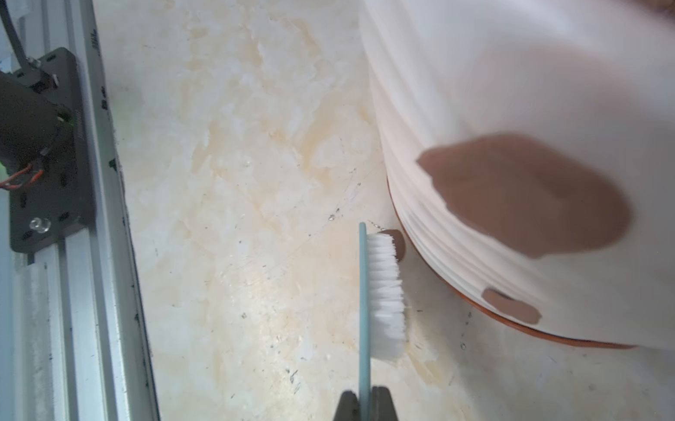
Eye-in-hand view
Looking through the camera, the teal-backed brush at (381, 290) is about 0.108 m away.
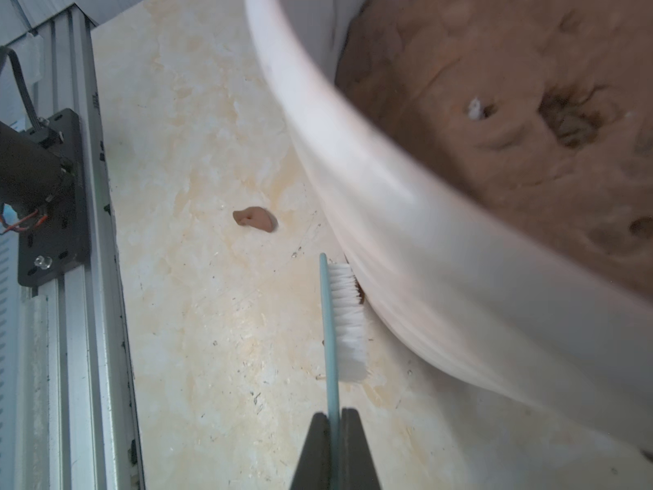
Looking through the camera, the spot at pixel (578, 181) is about 0.077 m away.
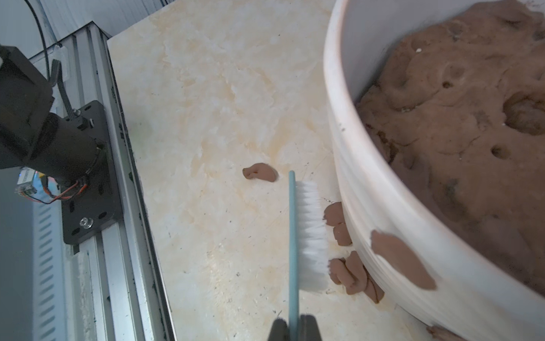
Looking through the camera, the brush at (309, 235) is about 0.111 m away.
